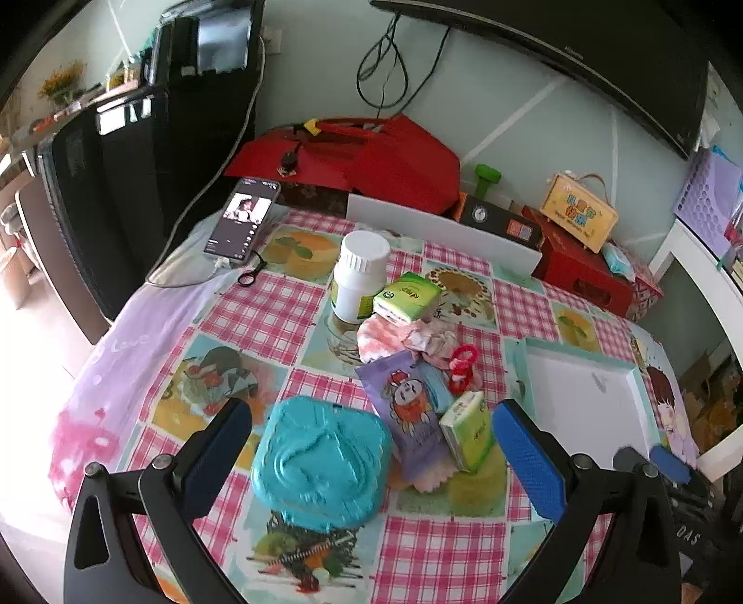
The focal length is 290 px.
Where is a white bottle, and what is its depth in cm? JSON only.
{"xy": [360, 275], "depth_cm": 28.1}
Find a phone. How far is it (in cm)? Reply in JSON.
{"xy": [254, 196], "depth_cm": 40.2}
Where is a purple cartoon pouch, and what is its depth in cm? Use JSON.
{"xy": [395, 386], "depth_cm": 21.3}
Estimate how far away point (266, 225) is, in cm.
43.6
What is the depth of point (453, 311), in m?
0.38
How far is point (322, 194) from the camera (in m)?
0.63
